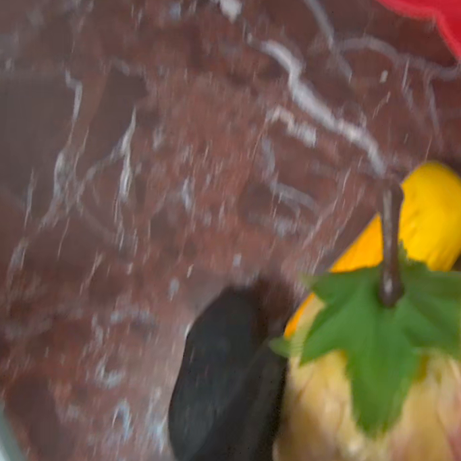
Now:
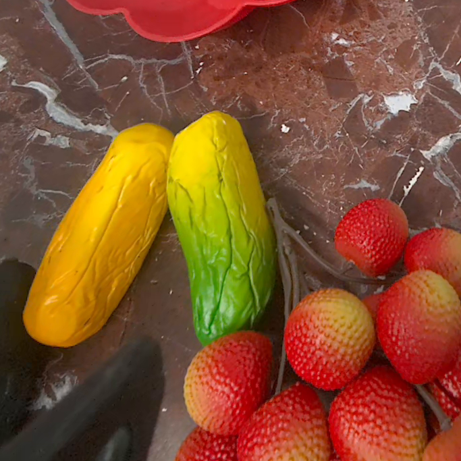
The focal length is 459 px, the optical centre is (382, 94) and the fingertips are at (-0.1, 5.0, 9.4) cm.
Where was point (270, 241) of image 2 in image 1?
out of view
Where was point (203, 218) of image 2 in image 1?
out of view
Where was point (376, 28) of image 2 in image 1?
out of view
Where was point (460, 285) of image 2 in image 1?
out of view
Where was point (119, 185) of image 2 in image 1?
[426, 254]
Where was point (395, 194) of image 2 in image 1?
out of view
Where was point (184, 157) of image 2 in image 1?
out of view
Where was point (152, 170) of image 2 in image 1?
[458, 236]
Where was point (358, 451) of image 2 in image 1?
out of view
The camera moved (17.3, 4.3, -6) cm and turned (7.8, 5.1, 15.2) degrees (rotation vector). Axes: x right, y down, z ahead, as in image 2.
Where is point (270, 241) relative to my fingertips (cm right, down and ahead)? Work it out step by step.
Match in image 1: out of view, so can't triangulate
Estimated depth ~ 25.6 cm
Right of the camera ~ -6.2 cm
Down from the camera ~ 7.7 cm
From the fingertips = (right, down, depth) - fingertips = (-6.2, 7.7, 25.6) - (-0.1, 5.0, 9.4) = (-6.1, 2.7, 16.2) cm
Between the fingers? no
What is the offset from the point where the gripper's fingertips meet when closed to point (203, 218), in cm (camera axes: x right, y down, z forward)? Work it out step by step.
Match in image 1: out of view, so can't triangulate
Estimated depth ~ 24.3 cm
Right of the camera ~ -9.5 cm
Down from the camera ~ 6.2 cm
From the fingertips = (right, down, depth) - fingertips = (-9.5, 6.2, 24.3) - (-0.1, 5.0, 9.4) = (-9.4, 1.2, 14.9) cm
Between the fingers? no
